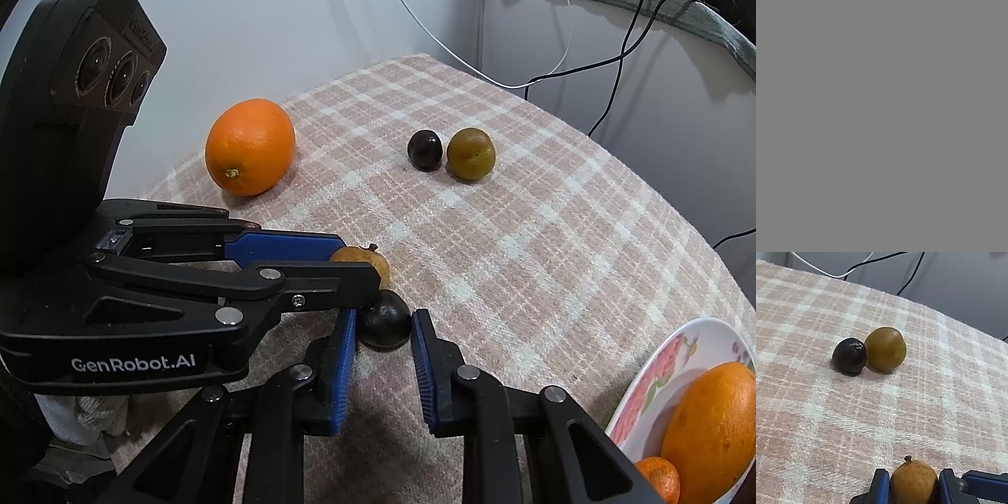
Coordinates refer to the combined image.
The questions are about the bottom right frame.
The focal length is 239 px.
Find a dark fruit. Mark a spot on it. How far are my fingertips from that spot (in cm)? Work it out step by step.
Where the fingertips would meet: at (913, 476), depth ≈ 13.1 cm
Dark fruit: at (849, 355), depth ≈ 16.1 cm
Ahead = object depth - fingertip depth = 16.1 - 13.1 = 3.0 cm
Right of the fingertips ≈ -4.6 cm
Down from the fingertips ≈ -7.6 cm
Distance = √(ahead² + right² + down²) = √(3.0² + (-4.6)² + (-7.6)²) = 9.4 cm
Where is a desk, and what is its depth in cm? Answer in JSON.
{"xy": [957, 397], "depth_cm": 20.5}
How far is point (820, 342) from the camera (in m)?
0.18
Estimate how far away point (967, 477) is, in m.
0.14
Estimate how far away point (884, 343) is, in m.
0.17
